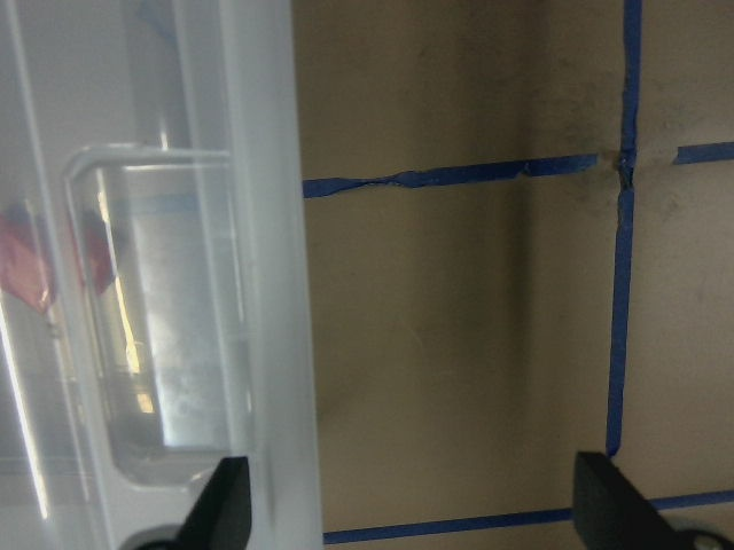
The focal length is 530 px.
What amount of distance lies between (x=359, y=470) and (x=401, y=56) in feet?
0.856

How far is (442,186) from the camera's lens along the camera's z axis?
30.8 cm

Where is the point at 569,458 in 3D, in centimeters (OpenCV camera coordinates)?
(13.3, 12.8, 36.0)

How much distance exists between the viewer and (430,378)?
13.39 inches

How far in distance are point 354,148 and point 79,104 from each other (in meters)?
0.147

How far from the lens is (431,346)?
1.096 feet

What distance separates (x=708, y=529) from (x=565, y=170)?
288 mm

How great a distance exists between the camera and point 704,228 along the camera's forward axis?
320mm

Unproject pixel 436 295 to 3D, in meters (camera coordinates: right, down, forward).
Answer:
(0.038, 0.015, 0.325)

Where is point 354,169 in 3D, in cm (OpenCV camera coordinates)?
(-1.1, -5.9, 30.3)

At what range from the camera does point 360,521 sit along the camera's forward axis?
0.367 m

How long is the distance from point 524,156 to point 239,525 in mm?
247

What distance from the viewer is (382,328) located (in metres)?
0.330

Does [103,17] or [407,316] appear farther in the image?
[407,316]

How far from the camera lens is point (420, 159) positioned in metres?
0.303

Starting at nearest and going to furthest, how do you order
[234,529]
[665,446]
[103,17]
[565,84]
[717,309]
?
1. [234,529]
2. [103,17]
3. [565,84]
4. [717,309]
5. [665,446]

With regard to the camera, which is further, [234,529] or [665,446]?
[665,446]

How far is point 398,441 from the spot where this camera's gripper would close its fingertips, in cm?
19.9

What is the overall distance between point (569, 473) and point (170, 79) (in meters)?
0.350

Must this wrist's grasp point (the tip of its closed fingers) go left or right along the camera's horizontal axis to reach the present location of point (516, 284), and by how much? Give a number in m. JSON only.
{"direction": "right", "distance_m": 0.077}

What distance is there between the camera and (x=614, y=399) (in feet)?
1.145

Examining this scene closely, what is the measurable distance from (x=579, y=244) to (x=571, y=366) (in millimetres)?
80

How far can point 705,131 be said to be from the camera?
305 millimetres

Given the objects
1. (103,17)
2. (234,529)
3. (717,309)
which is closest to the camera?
(234,529)

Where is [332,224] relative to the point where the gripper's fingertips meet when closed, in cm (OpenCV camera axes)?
(-3.5, -8.8, 15.2)

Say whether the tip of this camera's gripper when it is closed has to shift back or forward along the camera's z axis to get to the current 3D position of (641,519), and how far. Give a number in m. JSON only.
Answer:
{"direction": "back", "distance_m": 0.048}
